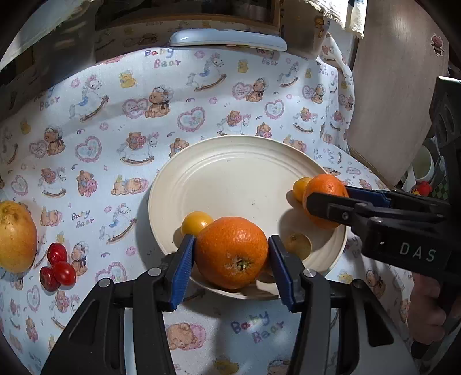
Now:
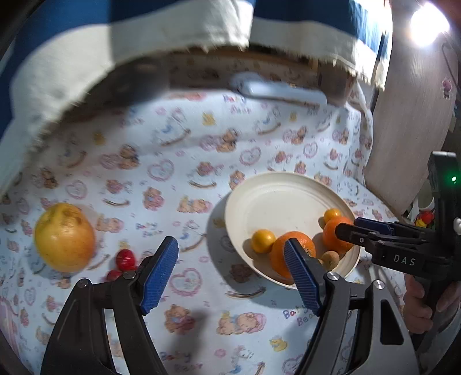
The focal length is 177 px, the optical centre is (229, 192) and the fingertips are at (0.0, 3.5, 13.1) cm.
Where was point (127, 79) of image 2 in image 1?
[47, 60]
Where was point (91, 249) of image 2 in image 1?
[33, 246]
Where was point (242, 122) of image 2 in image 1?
[170, 76]
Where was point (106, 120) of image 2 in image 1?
[29, 107]
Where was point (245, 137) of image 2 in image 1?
[179, 95]
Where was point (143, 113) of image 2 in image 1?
[59, 90]
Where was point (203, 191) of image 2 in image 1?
[139, 167]
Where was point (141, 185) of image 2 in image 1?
[73, 169]
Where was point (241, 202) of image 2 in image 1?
[179, 176]
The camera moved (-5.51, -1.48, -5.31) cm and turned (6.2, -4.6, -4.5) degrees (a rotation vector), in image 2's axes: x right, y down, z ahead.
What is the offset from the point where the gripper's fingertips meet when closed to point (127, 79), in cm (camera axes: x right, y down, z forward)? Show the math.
Same point in image 1: (47, 60)
Lens distortion: too large to triangulate
Depth ≈ 14.2 cm
Right of the camera ≈ -11.2 cm
Down from the camera ≈ -12.4 cm
From the fingertips = (right, down, depth) − fingertips = (-11.2, -12.4, 14.2) − (0.0, 3.5, 13.1) = (-11.2, -15.9, 1.1) cm
Between the fingers? no
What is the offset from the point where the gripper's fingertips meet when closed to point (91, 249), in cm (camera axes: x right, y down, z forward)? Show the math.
Same point in image 1: (33, 246)
Lens distortion: too large to triangulate
Depth ≈ 15.6 cm
Right of the camera ≈ -16.5 cm
Down from the camera ≈ 6.8 cm
From the fingertips = (right, down, depth) − fingertips = (-16.5, 6.8, 15.6) − (0.0, 3.5, 13.1) = (-16.5, 3.3, 2.5) cm
Between the fingers? no
